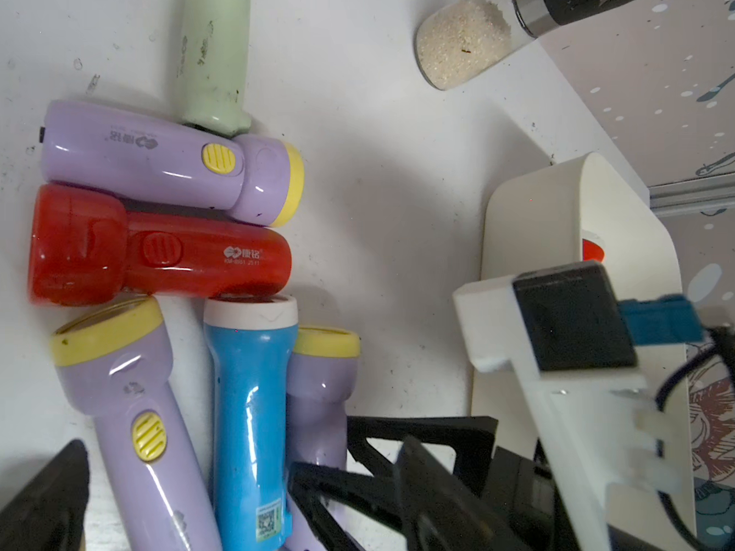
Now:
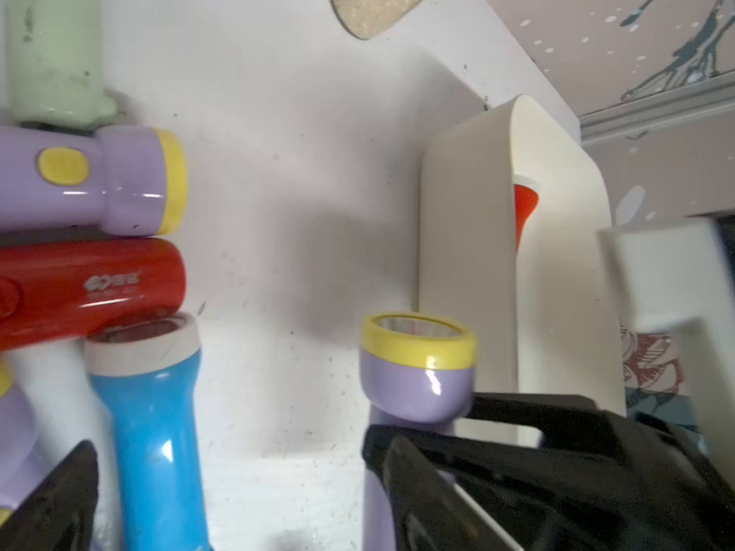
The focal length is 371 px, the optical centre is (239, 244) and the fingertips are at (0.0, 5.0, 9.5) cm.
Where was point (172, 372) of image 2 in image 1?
[273, 337]
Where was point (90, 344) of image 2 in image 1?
[214, 303]
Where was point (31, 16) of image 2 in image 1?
[205, 46]
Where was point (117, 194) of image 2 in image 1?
[251, 187]
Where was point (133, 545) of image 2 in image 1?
[226, 483]
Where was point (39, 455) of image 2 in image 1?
[169, 388]
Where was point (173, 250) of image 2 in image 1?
[283, 239]
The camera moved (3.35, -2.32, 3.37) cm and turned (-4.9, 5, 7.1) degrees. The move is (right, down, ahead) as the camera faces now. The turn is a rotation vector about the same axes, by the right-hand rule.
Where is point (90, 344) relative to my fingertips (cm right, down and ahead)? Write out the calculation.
Same point in image 1: (214, 303)
Lens distortion: small
With the camera's turn undone = (214, 303) rotated by (4.9, -5, -7.1) degrees = (187, 276)
Disparity in x = 187 - 90 = 97 px
Pixels from centre = 187 - 239 = -52 px
Depth = (focal length × move right - pixels from centre × move ahead) / disparity = (371 × 3.35 - (-52) × 3.37) / 97 = (1242.85 - (-175.24)) / 97 = 1418.09 / 97 = 14.6 cm
Right of the camera ≈ -5.9 cm
Down from the camera ≈ 3.7 cm
Offset = (right, down, depth) - fingertips = (-5.9, 3.7, 14.6) - (0.0, 5.0, 9.5) = (-5.9, -1.3, 5.1) cm
Is that point where the fingertips would close? no
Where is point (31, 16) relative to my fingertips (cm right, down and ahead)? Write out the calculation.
Same point in image 1: (205, 46)
Lens distortion: small
With the camera's turn undone = (205, 46) rotated by (4.9, -5, -7.1) degrees = (141, 8)
Disparity in x = 141 - 31 = 110 px
Pixels from centre = 141 - 239 = -98 px
Depth = (focal length × move right - pixels from centre × move ahead) / disparity = (371 × 3.35 - (-98) × 3.37) / 110 = (1242.85 - (-330.26)) / 110 = 1573.11 / 110 = 14.3 cm
Right of the camera ≈ -8.1 cm
Down from the camera ≈ -8.3 cm
Offset = (right, down, depth) - fingertips = (-8.1, -8.3, 14.3) - (0.0, 5.0, 9.5) = (-8.1, -13.3, 4.8) cm
Is that point where the fingertips would close? no
